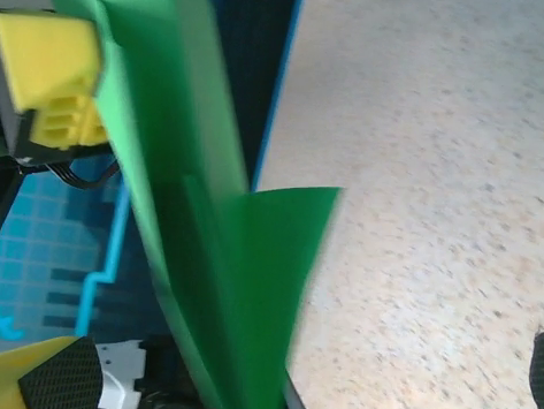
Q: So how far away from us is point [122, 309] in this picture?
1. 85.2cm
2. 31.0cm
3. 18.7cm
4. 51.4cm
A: 1.
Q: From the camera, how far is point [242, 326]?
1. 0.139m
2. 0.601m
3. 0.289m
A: 1.
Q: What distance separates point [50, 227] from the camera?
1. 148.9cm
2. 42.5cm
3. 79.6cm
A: 3.
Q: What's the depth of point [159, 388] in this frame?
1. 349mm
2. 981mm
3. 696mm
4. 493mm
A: 4.
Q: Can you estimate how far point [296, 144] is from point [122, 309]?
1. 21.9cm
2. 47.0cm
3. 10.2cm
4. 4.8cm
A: 2.
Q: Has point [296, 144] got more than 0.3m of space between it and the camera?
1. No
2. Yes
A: 2.
